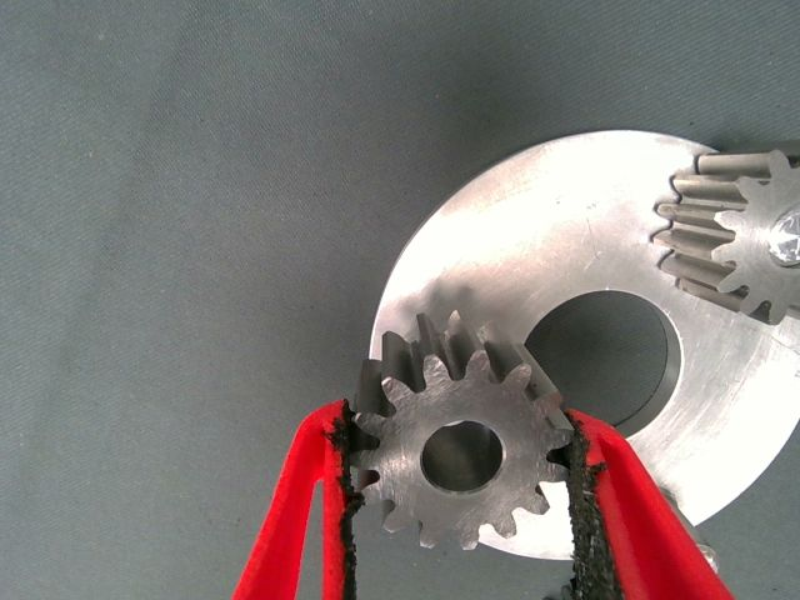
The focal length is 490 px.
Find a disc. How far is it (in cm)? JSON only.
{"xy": [563, 250], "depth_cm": 13.5}
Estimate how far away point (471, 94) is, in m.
0.130
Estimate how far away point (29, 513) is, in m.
0.155
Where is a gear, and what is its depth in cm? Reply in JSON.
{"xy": [750, 239], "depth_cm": 10.9}
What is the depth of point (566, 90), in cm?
13.1
